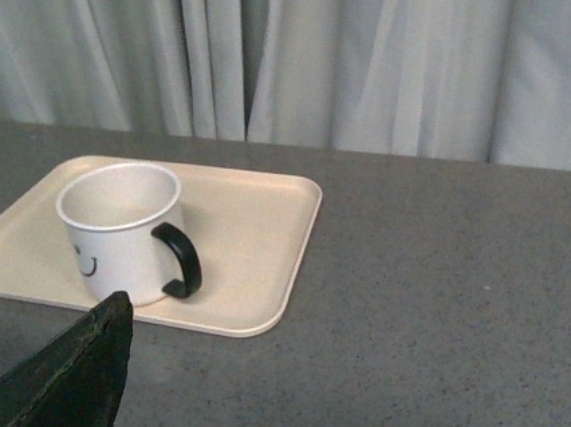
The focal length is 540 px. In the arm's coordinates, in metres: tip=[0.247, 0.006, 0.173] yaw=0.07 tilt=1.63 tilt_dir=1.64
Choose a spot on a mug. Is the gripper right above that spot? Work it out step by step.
Mug: at (119, 210)
Where the gripper would land: below the picture
Error right in the picture ≈ -0.175 m
Error up in the picture ≈ 0.317 m
Picture right, in the arm's axes = (cos(yaw), sin(yaw)) = (cos(0.07), sin(0.07)) = (0.998, 0.070)
Picture up, in the arm's axes = (-sin(yaw), cos(yaw)) = (-0.070, 0.998)
Move = error right · picture right + error up · picture up = -0.175 · (0.998, 0.070) + 0.317 · (-0.070, 0.998) = (-0.197, 0.304) m
Goal = tip + move = (0.247, 0.006) + (-0.197, 0.304) = (0.050, 0.310) m
Length of the move = √((-0.197)² + 0.304²) = 0.362 m
Lined up (within 0.02 m)? 0.362 ≥ 0.02, so no
